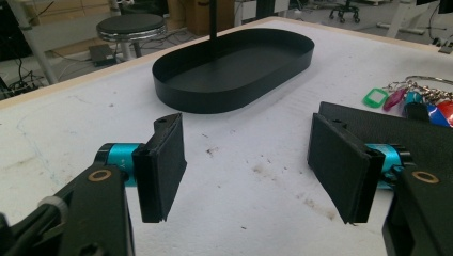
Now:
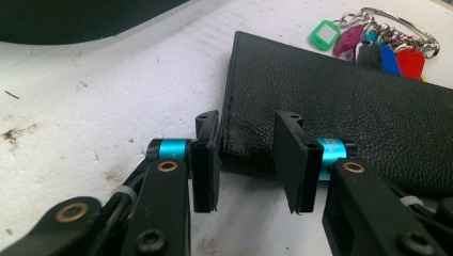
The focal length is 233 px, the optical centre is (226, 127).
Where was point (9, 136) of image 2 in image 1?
[208, 151]
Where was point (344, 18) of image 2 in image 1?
[390, 85]
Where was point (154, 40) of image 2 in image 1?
[263, 108]
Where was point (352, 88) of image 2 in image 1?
[394, 126]
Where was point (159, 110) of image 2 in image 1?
[273, 142]
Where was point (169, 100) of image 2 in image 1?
[277, 137]
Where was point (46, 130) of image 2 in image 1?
[222, 150]
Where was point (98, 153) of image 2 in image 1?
[247, 160]
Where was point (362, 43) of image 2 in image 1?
[404, 100]
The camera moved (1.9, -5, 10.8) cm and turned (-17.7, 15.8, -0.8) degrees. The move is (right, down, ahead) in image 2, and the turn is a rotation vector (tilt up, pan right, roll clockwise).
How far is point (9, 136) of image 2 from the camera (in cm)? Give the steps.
In image 1: (208, 151)
Lens distortion: small
Corrected for the turn = (208, 151) rotated by (17.7, -15.8, 0.8) degrees = (139, 76)
Parallax in x = 139 - 9 = 130 px
Pixels from centre = 139 - 226 = -87 px
Depth = (focal length · move right - pixels from centre · move ahead) / parallax = (233 · 1.9 - (-87) · 10.8) / 130 = (442.7 - (-939.6)) / 130 = 1382.3 / 130 = 10.6 cm
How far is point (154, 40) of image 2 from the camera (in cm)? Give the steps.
In image 1: (263, 108)
Lens distortion: small
Corrected for the turn = (263, 108) rotated by (17.7, -15.8, 0.8) degrees = (199, 31)
Parallax in x = 199 - 154 = 45 px
Pixels from centre = 199 - 226 = -27 px
Depth = (focal length · move right - pixels from centre · move ahead) / parallax = (233 · 1.9 - (-27) · 10.8) / 45 = (442.7 - (-291.6)) / 45 = 734.3 / 45 = 16.3 cm
